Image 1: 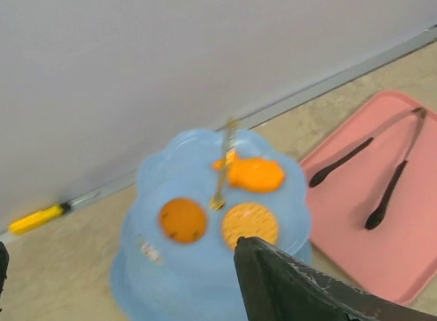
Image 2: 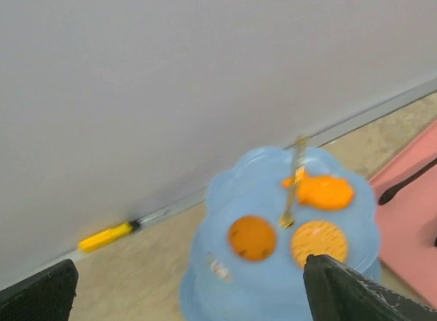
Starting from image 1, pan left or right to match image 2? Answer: left
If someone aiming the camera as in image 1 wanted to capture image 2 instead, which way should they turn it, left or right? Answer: left
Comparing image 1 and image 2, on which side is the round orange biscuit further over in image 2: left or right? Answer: right
